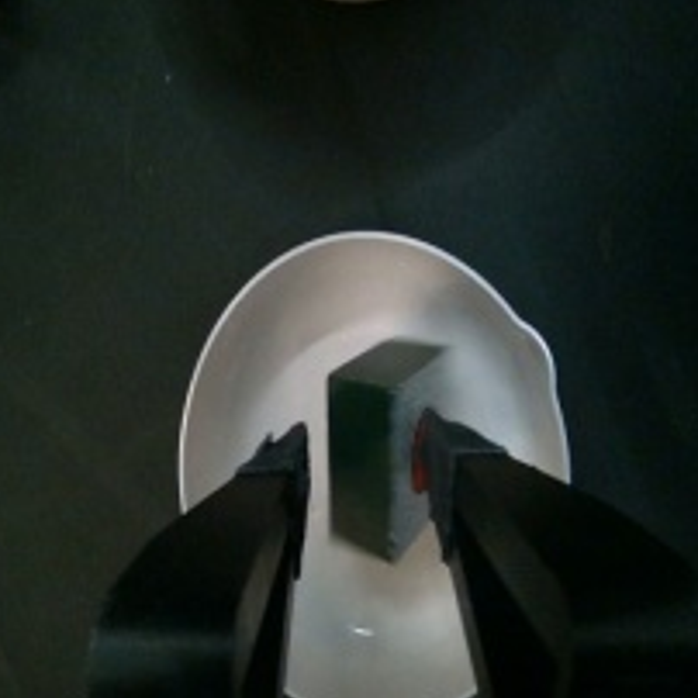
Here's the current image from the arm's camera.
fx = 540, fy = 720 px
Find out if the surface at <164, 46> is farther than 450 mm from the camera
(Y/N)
N
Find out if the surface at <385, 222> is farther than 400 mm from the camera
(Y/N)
N
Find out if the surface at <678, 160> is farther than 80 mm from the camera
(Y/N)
Y
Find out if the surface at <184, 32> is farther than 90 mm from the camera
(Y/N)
Y
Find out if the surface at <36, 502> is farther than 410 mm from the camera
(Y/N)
N
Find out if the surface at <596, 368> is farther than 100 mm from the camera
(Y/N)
Y
